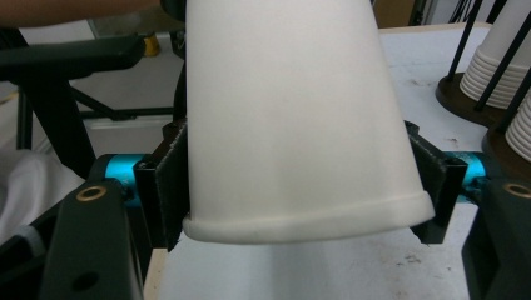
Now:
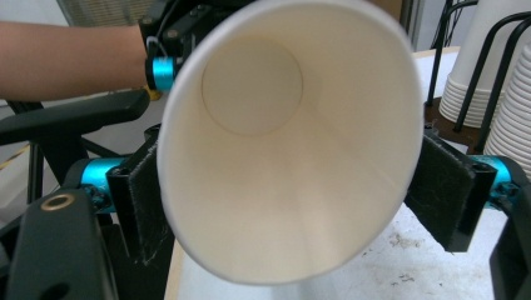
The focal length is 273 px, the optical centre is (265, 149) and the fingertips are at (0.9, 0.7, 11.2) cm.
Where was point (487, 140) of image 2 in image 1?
[512, 123]
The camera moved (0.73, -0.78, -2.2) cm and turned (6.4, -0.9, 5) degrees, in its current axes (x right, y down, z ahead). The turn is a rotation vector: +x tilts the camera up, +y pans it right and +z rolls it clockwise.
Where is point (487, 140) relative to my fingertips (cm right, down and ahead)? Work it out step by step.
Same point in image 1: (512, 123)
Lens distortion: small
Corrected for the turn = (512, 123) rotated by (-6.4, 0.9, -5) degrees = (516, 132)
Parallax in x = 516 - 487 = 29 px
Pixels from centre = 516 - 265 = 251 px
Depth = (focal length × move right - pixels from centre × move ahead) / parallax = (273 × 0.73 - 251 × (-2.2)) / 29 = (199.29 - (-552.2)) / 29 = 751.49 / 29 = 25.9 cm
Right of the camera ≈ 21.3 cm
Down from the camera ≈ -0.9 cm
From the fingertips = (right, down, depth) - fingertips = (21.3, -0.9, 25.9) - (0.9, 0.7, 11.2) = (20.4, -1.6, 14.7) cm
Would closing now pinch that exact spot? no
